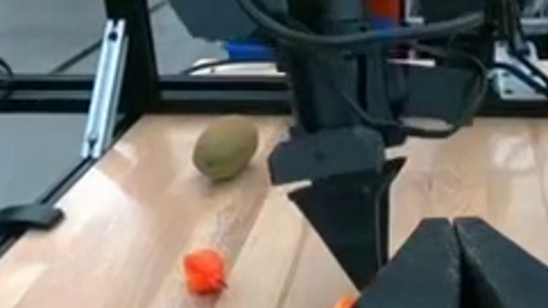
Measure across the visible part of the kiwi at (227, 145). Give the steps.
Real span: about 6.6 cm
Endpoints: (201, 172), (251, 122)
Span in pixels = sqrt((251 - 201)^2 + (172 - 122)^2) = 71 px
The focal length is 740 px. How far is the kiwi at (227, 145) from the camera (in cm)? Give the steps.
Depth = focal length * real span / span in pixels = 740 * 6.6 / 71 = 68.8 cm
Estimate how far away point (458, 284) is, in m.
0.08
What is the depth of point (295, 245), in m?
0.56
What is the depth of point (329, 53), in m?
0.40
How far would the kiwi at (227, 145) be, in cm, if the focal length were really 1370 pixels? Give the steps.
Depth = focal length * real span / span in pixels = 1370 * 6.6 / 71 = 127.4 cm
